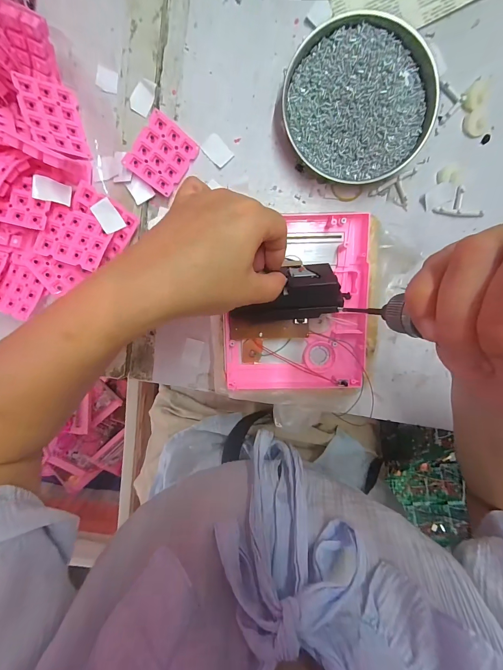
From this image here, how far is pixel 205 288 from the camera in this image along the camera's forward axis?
0.591 feet

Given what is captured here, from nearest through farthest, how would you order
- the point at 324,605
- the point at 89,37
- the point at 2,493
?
the point at 324,605 → the point at 2,493 → the point at 89,37

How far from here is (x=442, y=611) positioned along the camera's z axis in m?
0.200

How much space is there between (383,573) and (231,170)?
1.198 feet

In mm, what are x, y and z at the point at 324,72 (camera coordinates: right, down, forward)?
(66, -240, 273)

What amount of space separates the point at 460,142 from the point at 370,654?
1.358ft

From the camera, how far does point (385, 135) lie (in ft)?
0.907

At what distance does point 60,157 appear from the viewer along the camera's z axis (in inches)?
9.50

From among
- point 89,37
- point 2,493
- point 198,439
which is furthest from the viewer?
point 198,439

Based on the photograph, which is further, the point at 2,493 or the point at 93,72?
the point at 93,72

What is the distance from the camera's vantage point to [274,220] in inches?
8.04

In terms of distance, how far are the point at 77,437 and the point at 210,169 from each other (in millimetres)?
854

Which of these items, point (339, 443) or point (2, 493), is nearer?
point (2, 493)

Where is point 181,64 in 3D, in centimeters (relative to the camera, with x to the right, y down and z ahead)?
(-6.7, -26.0, 28.4)

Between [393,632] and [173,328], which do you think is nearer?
[393,632]

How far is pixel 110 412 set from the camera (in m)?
0.865

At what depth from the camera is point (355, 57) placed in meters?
0.268

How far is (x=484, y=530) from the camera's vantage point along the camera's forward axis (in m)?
0.260

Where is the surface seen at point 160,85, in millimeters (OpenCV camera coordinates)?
(-89, -242, 285)

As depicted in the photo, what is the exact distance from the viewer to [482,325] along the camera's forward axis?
0.101m

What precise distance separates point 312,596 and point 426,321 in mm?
177

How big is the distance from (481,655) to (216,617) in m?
0.143

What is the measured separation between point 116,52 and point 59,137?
97mm
